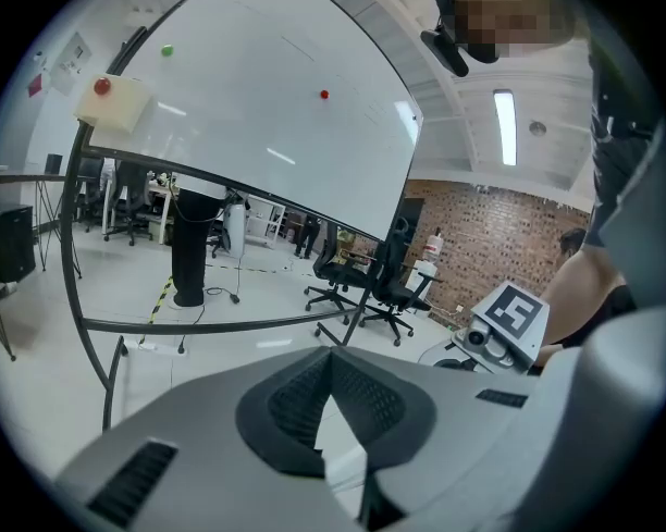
Q1. Depth estimate for the spot at [382, 322], please. I need it in m.
A1. 2.08

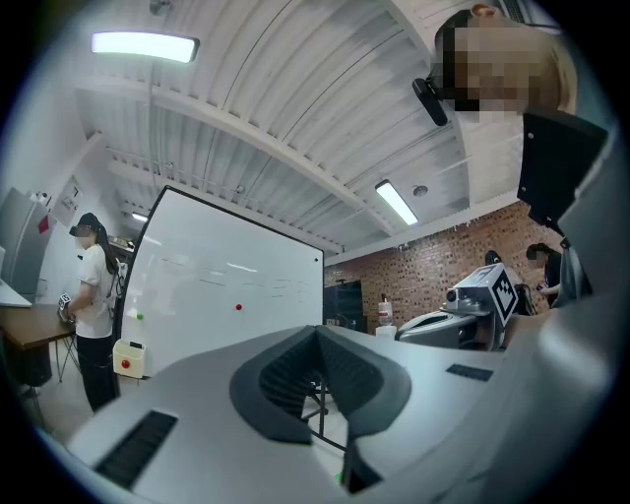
Q2. Depth estimate for the spot at [367, 193], please. I need it in m.
A2. 2.68

